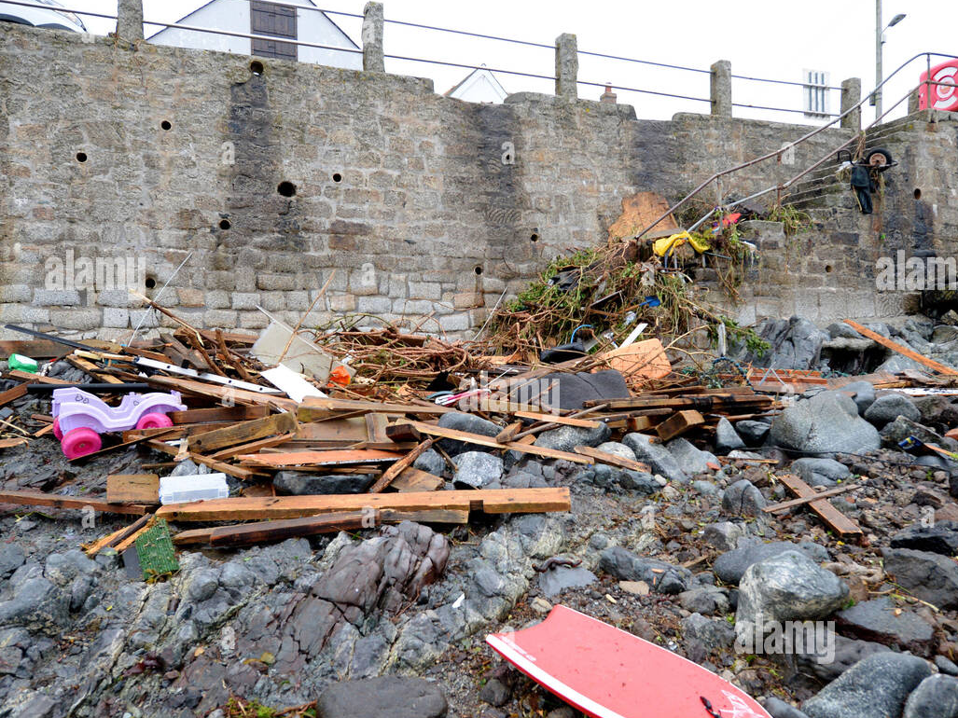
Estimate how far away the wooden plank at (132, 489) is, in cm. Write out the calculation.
Endpoints: (106, 489), (159, 489)
Real size ≈ 30.6 cm
Size in the image = 159 − 106 = 53 px
Focal length ≈ 620 px
Distance = focal length × real size / size in the image = 620 × 30.6 / 53 = 358.0 cm
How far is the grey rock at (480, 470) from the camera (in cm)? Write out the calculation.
Endpoints: (455, 470), (502, 470)
Real size ≈ 31.2 cm
Size in the image = 502 − 455 = 47 px
Distance = focal length × real size / size in the image = 620 × 31.2 / 47 = 411.6 cm
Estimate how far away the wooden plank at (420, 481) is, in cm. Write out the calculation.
Endpoints: (390, 485), (444, 482)
Real size ≈ 34.0 cm
Size in the image = √((444 − 390)² + (485 − 482)²) = 54 px
Distance = focal length × real size / size in the image = 620 × 34.0 / 54 = 390.4 cm
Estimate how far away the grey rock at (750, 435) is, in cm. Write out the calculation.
Endpoints: (734, 426), (770, 426)
Real size ≈ 29.4 cm
Size in the image = 770 − 734 = 36 px
Distance = focal length × real size / size in the image = 620 × 29.4 / 36 = 506.3 cm
